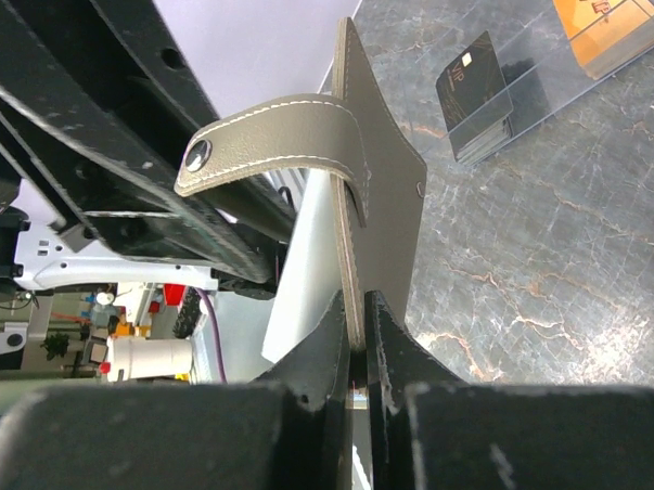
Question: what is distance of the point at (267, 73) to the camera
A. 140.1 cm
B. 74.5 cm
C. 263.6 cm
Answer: B

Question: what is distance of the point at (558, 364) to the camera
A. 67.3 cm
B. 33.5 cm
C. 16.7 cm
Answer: B

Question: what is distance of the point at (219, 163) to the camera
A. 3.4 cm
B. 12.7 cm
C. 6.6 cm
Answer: B

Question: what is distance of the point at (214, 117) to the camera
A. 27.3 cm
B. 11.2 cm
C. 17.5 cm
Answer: C

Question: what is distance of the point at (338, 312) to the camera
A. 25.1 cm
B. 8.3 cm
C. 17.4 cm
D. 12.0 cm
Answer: D

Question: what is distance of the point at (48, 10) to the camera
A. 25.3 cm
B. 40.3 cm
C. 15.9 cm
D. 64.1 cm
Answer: C

